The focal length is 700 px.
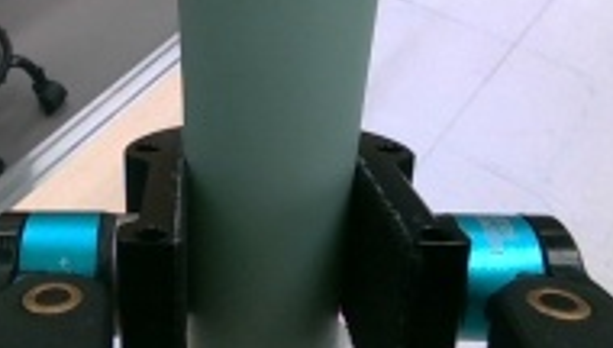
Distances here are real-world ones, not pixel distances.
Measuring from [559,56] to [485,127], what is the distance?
0.107 meters

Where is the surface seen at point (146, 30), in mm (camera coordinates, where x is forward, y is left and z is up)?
(1555, 365, 327)

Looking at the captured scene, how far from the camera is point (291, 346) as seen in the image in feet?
0.303

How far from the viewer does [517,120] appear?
1.809ft

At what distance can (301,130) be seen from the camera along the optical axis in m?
0.078

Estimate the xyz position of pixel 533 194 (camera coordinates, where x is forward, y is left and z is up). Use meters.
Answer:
(0.509, -0.152, -0.014)

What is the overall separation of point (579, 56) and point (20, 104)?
3.757ft

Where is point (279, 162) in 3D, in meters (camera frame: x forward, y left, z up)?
(0.079, 0.003, 0.001)

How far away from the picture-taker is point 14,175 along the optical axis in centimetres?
128.8

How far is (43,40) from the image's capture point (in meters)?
1.521

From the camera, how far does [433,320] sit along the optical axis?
0.247ft

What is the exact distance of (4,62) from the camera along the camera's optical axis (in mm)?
1279

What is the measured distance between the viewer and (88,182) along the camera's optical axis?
1.640 ft

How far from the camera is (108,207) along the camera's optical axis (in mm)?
482
